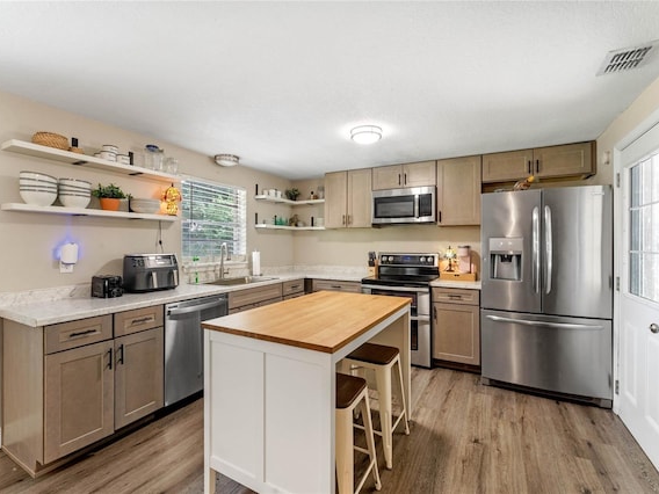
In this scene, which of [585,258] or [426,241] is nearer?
[585,258]

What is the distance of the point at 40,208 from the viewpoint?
2190 millimetres

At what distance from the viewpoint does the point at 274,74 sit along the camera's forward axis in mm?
1999

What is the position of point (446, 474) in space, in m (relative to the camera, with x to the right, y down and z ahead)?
(0.68, 1.33, 1.95)

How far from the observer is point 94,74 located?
1979 mm

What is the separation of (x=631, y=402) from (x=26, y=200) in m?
4.43

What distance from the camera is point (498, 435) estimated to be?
7.75 ft

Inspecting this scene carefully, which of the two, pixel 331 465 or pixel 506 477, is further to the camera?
pixel 506 477

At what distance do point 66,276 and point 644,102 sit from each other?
14.0 ft

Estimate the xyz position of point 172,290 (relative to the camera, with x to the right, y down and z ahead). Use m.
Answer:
(-1.41, 0.39, 2.96)

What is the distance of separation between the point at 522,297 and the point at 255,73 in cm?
289

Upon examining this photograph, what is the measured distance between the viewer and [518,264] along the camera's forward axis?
10.3 feet

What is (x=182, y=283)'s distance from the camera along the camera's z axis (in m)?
3.44

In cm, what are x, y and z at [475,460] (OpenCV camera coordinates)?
(90, 133, 208)

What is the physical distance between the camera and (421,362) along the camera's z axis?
3.64m

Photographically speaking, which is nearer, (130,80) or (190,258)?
(130,80)

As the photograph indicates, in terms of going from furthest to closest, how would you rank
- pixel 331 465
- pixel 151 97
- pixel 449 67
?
pixel 151 97
pixel 449 67
pixel 331 465

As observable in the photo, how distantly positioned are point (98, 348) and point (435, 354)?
3.06 meters

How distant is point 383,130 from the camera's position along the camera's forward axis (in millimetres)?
2953

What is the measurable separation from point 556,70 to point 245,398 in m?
2.51

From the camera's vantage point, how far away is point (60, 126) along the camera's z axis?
2.48 metres

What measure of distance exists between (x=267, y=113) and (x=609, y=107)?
8.35ft

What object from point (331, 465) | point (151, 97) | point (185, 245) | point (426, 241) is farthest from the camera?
point (426, 241)
